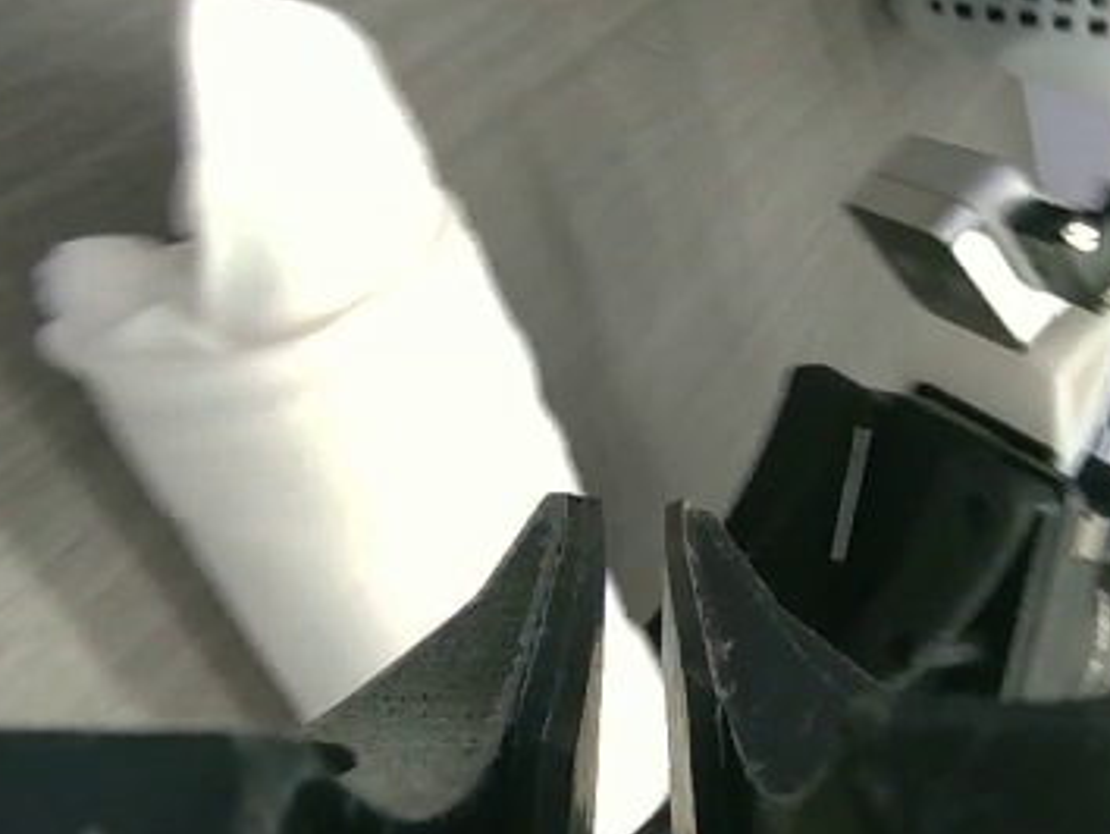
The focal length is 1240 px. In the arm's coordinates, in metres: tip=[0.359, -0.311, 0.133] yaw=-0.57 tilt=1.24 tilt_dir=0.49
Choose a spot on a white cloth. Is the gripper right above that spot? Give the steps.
White cloth: at (308, 374)
Where the gripper would land: (83, 512)
Error right in the image ~ 0.012 m
Error up in the image ~ 0.023 m
Image right, in the arm's axes = (cos(yaw), sin(yaw)) = (cos(-0.57), sin(-0.57)) = (0.842, -0.540)
Image up, in the arm's axes = (-sin(yaw), cos(yaw)) = (0.540, 0.842)
Move = error right * image right + error up * image up = 0.012 * (0.842, -0.540) + 0.023 * (0.540, 0.842) = (0.023, 0.013) m
Goal = tip + move = (0.359, -0.311) + (0.023, 0.013) = (0.382, -0.298) m
Distance to move = sqrt(0.023**2 + 0.013**2) = 0.026 m
Lined up (within 0.02 m)? 0.026 >= 0.02, so no
